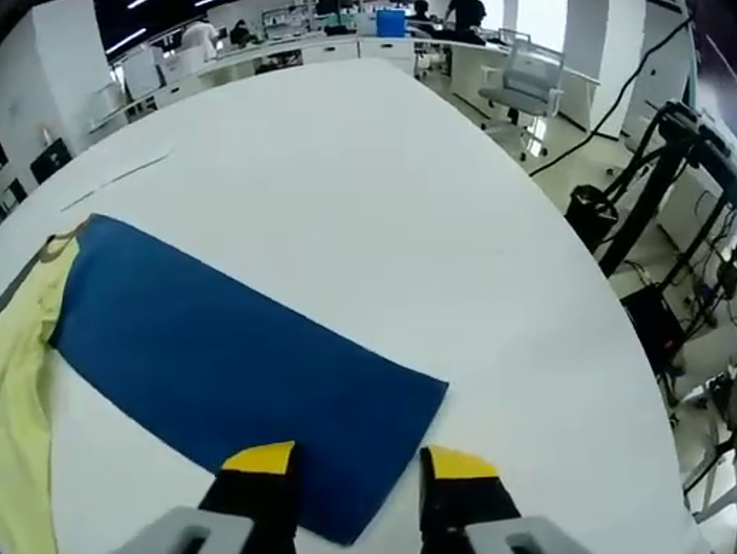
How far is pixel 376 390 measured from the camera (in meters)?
0.139

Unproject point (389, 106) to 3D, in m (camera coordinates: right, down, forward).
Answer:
(0.036, -0.278, 0.430)

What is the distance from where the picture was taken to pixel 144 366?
147mm

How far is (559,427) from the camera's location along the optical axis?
0.121 meters

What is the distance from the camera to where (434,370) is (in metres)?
0.148

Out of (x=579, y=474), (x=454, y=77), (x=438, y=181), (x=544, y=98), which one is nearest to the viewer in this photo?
(x=579, y=474)

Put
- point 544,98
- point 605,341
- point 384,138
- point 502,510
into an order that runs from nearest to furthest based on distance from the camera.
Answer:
point 502,510 < point 605,341 < point 384,138 < point 544,98

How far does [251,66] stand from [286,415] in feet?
15.938

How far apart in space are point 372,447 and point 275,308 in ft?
0.322

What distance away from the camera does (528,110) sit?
1601 millimetres

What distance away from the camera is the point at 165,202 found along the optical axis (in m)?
0.284

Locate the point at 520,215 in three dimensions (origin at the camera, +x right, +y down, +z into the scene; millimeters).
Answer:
(130, -55, 233)

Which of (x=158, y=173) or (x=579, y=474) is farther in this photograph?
(x=158, y=173)

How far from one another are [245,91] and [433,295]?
0.765 meters

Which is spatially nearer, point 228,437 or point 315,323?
point 228,437

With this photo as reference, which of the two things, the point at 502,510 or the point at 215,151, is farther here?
the point at 215,151

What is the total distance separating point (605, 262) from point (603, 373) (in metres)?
0.354

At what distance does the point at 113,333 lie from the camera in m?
0.163

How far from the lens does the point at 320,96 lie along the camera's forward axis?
49.8cm

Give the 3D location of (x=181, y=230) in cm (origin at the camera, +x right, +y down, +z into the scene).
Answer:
(-17.7, -4.9, 24.4)

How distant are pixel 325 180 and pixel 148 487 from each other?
0.282 metres

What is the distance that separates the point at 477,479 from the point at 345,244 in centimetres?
17.1

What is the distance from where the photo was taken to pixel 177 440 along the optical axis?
11.9cm
